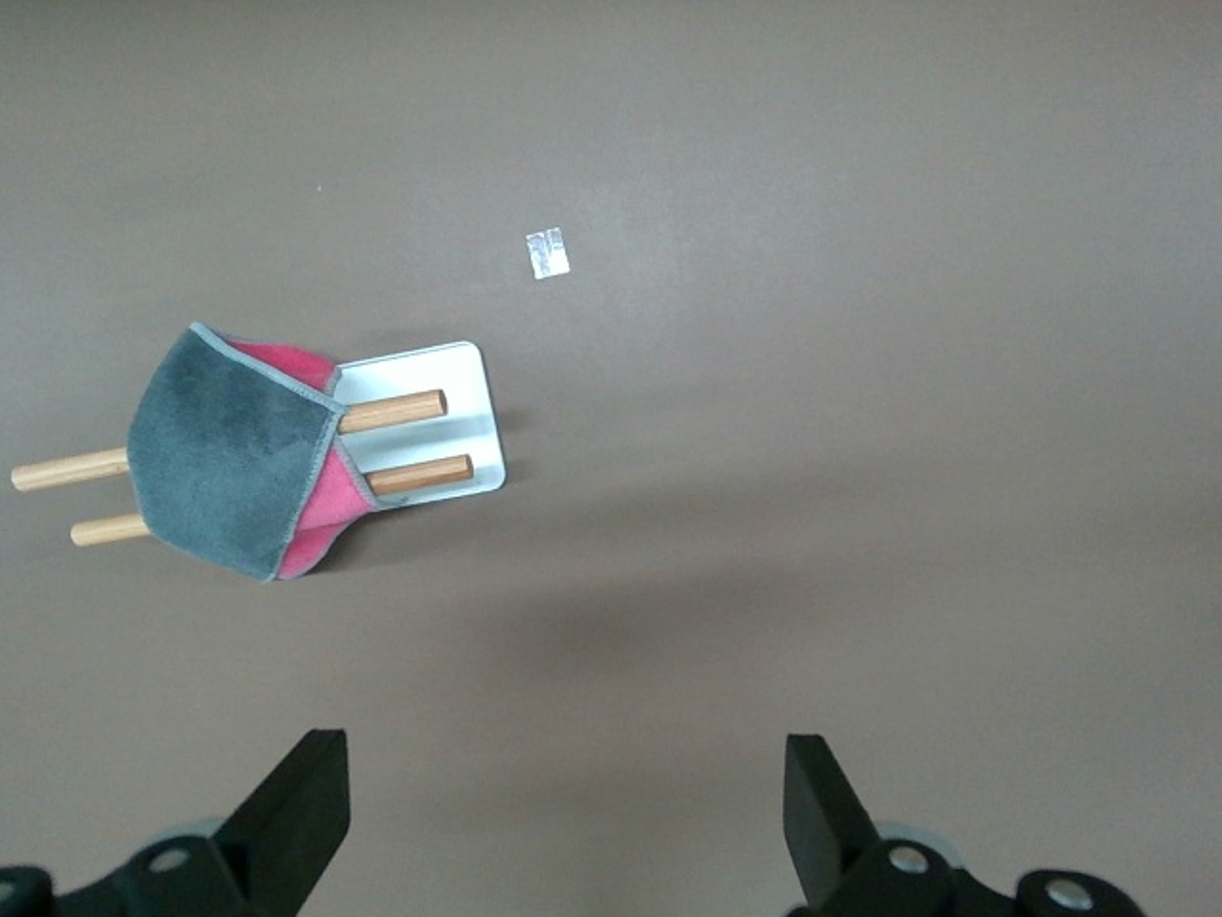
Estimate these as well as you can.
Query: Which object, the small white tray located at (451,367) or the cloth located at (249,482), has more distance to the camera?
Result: The small white tray
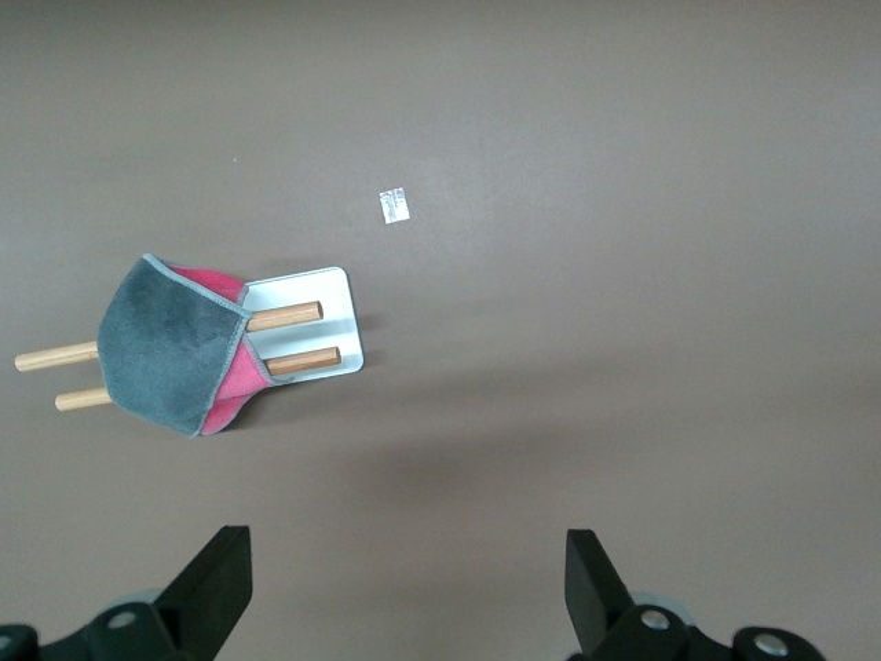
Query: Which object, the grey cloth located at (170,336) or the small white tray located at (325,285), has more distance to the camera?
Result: The small white tray
